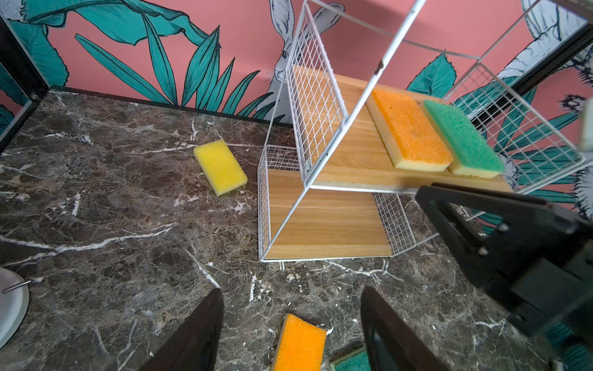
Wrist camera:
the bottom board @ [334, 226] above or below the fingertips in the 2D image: Above
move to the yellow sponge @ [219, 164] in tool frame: Left: 15 centimeters, down: 9 centimeters and forward: 35 centimeters
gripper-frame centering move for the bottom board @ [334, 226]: Right: 10 centimeters and down: 20 centimeters
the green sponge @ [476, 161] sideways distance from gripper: Right: 23 centimeters
